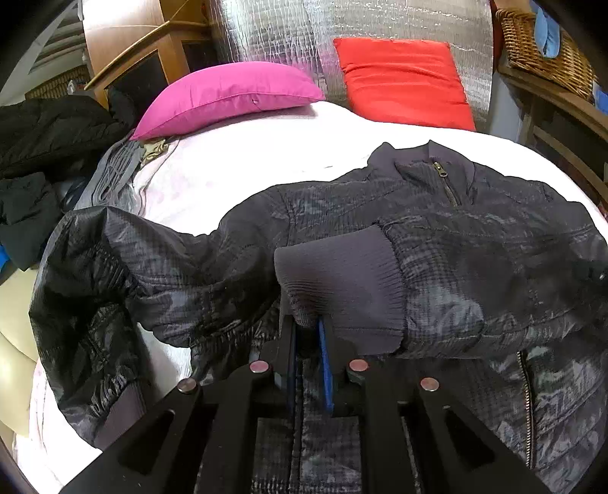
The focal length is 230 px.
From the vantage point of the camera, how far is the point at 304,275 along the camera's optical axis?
145mm

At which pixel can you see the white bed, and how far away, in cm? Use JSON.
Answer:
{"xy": [235, 163], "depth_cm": 38.9}

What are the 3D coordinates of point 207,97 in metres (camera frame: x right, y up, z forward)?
(-0.172, 0.294, 0.318)

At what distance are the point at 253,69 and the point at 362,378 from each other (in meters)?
0.494

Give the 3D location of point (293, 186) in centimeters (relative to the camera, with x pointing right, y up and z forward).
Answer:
(-1.1, 8.8, 26.9)

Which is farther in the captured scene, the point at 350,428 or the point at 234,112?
the point at 234,112

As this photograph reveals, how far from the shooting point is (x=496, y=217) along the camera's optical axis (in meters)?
0.178

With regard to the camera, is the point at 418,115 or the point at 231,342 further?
the point at 418,115

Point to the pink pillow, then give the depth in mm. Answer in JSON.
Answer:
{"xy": [228, 98], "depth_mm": 322}

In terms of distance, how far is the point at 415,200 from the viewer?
8.78 inches

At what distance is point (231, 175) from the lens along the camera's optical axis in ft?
1.295

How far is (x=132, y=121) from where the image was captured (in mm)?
387

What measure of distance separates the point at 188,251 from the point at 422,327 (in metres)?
0.187

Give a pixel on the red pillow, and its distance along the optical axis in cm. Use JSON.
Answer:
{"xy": [402, 79], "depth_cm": 47.1}

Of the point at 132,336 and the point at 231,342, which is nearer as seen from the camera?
the point at 231,342

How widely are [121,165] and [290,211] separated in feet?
1.344

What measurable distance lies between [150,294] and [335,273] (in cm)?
14.5

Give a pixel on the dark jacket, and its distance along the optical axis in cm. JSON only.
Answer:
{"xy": [475, 243], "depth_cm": 14.2}

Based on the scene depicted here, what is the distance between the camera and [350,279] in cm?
14.1

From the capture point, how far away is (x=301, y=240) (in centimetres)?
20.7

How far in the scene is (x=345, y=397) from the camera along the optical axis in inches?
2.56
